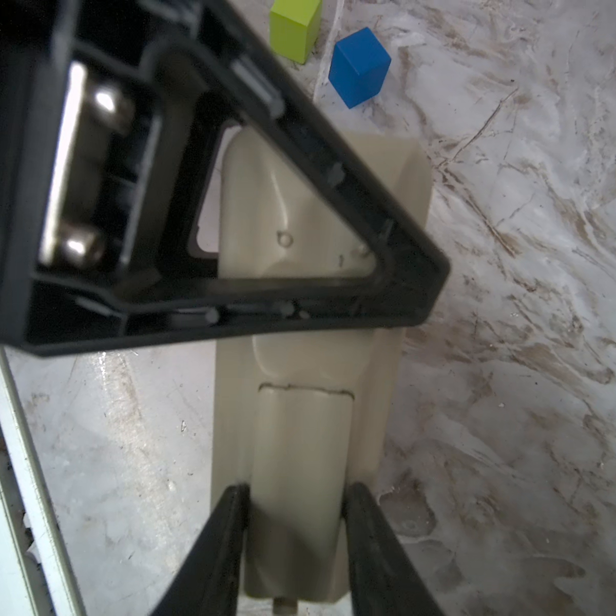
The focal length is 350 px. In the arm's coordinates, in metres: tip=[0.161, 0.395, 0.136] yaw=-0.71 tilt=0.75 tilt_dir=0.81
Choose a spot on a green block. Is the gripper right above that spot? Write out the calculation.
Green block: pixel (291, 37)
Going straight down, the gripper lands at: (291, 501)
Offset right in the picture ~ 0.003 m
Offset up in the picture ~ 0.271 m
Picture right, in the arm's axes = (cos(yaw), sin(yaw)) = (cos(-0.71), sin(-0.71)) = (0.758, -0.652)
Picture up, in the arm's axes = (-sin(yaw), cos(yaw)) = (0.652, 0.758)
Move = offset right * picture right + offset up * picture up = 0.003 * (0.758, -0.652) + 0.271 * (0.652, 0.758) = (0.179, 0.203) m
Target = tip + move = (0.161, 0.395) + (0.179, 0.203) = (0.340, 0.598) m
Length of the move = sqrt(0.179**2 + 0.203**2) = 0.271 m
Lined up (within 0.02 m)? 0.271 >= 0.02, so no
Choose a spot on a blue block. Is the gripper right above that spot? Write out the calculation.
Blue block: pixel (360, 60)
Going straight down, the gripper lands at: (291, 501)
Offset right in the picture ~ 0.051 m
Offset up in the picture ~ 0.242 m
Picture right, in the arm's axes = (cos(yaw), sin(yaw)) = (cos(-0.71), sin(-0.71)) = (0.758, -0.652)
Picture up, in the arm's axes = (-sin(yaw), cos(yaw)) = (0.652, 0.758)
Move = offset right * picture right + offset up * picture up = 0.051 * (0.758, -0.652) + 0.242 * (0.652, 0.758) = (0.196, 0.150) m
Target = tip + move = (0.161, 0.395) + (0.196, 0.150) = (0.357, 0.545) m
Length of the move = sqrt(0.196**2 + 0.150**2) = 0.247 m
Lined up (within 0.02 m)? 0.247 >= 0.02, so no
